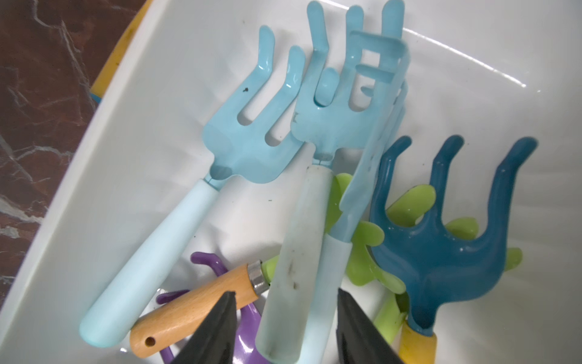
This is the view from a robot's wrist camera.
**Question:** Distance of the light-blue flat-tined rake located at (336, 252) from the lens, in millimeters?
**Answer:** 120 millimeters

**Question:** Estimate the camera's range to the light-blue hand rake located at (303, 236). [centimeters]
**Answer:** 11.6 centimeters

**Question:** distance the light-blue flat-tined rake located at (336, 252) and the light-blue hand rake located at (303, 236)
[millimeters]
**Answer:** 23 millimeters

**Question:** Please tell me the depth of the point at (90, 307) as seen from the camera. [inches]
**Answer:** 4.6 inches

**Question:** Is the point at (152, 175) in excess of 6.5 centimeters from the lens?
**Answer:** yes

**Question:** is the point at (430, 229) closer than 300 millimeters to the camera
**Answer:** yes

